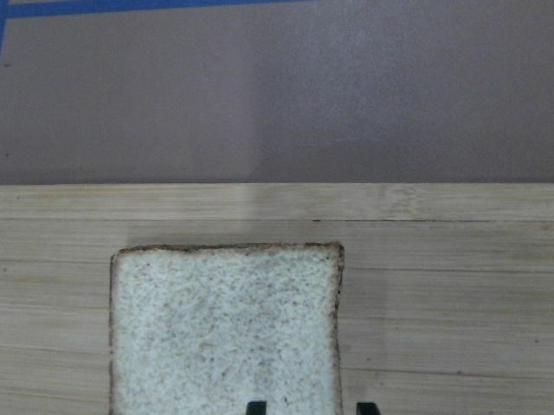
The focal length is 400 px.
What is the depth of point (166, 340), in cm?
18.2
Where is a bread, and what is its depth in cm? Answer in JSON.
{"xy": [220, 328], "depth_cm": 18.0}
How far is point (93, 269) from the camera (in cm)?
20.8
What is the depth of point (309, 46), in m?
0.229
